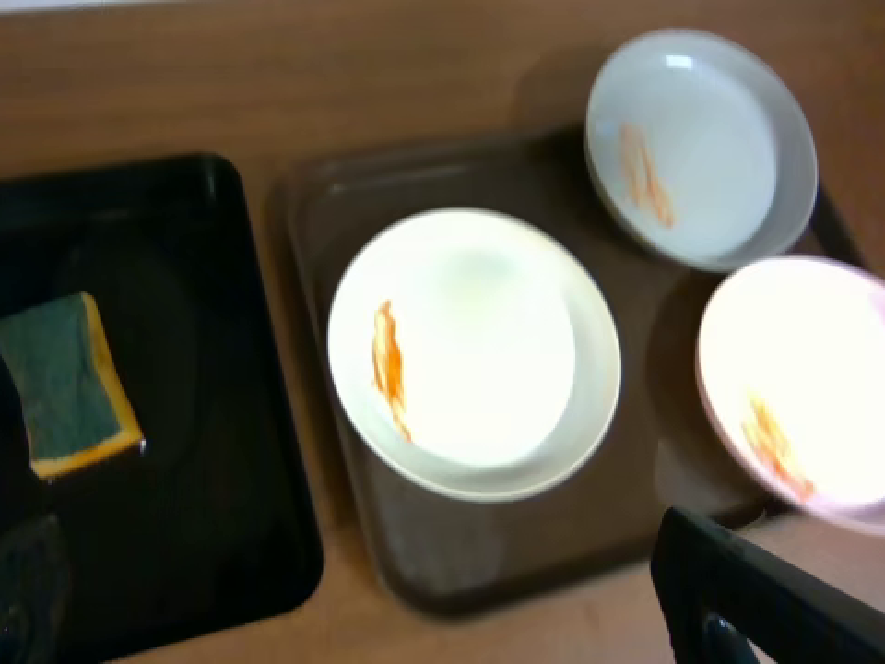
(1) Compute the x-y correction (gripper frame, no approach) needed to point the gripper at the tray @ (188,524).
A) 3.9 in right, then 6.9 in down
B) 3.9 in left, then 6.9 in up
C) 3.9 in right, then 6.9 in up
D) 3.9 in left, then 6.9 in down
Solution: D
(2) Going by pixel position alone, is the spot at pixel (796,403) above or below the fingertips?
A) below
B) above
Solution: B
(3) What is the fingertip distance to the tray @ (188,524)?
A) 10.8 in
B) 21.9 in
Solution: A
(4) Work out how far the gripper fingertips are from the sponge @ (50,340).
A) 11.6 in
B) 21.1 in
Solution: A
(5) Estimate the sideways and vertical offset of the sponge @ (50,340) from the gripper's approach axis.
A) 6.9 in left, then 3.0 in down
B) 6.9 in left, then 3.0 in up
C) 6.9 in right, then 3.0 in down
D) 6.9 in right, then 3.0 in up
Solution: A
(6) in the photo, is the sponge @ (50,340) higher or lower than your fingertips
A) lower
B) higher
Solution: B
